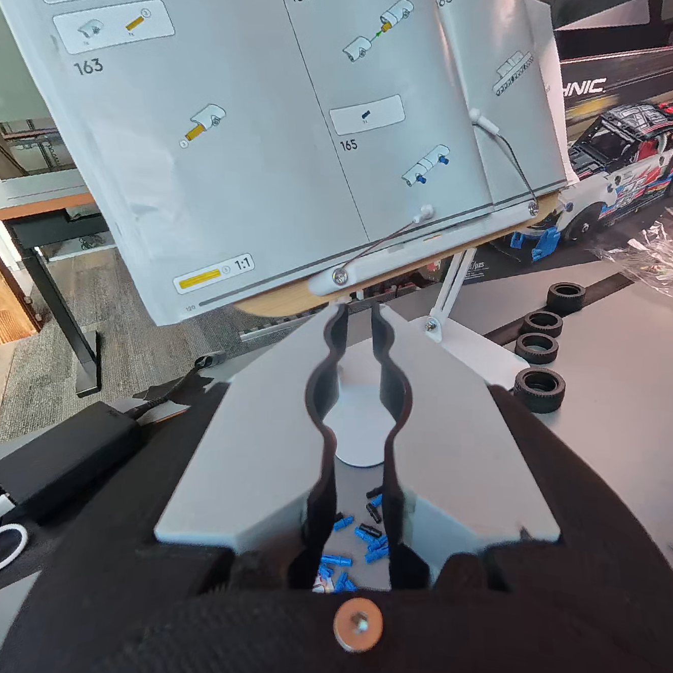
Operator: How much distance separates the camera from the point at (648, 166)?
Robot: ~531 mm
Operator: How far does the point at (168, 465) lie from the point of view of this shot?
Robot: ~77 mm
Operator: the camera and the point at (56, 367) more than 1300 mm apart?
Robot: yes
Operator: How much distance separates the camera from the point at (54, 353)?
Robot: ~2018 mm
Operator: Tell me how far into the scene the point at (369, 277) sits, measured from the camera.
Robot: ~271 mm
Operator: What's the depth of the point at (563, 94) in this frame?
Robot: ~472 mm
